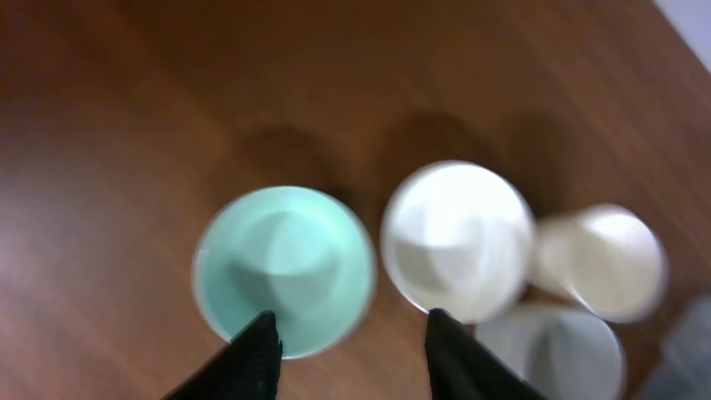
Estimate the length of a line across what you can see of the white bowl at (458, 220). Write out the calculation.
True span: about 12.3 cm
Opposite edges: (383, 220), (528, 259)
Apparent span = sqrt((528 - 383)^2 + (259 - 220)^2) = 150 px
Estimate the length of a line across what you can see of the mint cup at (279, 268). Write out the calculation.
True span: about 12.4 cm
Opposite edges: (200, 244), (371, 296)
Apparent span = sqrt((371 - 200)^2 + (296 - 244)^2) = 179 px
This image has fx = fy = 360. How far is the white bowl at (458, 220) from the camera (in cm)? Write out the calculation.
Distance from the camera = focal length * true span / apparent span = 360 * 12.3 / 150 = 29.5 cm
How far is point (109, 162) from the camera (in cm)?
28.1
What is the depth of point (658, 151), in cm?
37.0
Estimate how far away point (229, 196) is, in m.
0.295
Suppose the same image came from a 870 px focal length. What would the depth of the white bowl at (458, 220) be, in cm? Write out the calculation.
Distance from the camera = focal length * true span / apparent span = 870 * 12.3 / 150 = 71.3 cm
